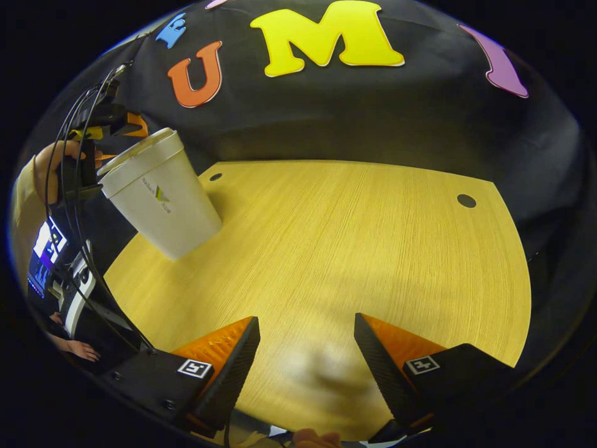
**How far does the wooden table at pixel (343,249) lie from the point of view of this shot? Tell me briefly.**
The depth is 36.4 cm.

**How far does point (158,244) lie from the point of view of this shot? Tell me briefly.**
The depth is 40.1 cm.

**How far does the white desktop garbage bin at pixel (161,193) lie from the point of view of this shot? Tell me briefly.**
The depth is 34.2 cm.

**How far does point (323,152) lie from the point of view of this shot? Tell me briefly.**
The depth is 58.7 cm.

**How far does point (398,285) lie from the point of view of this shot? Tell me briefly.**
The depth is 28.4 cm.

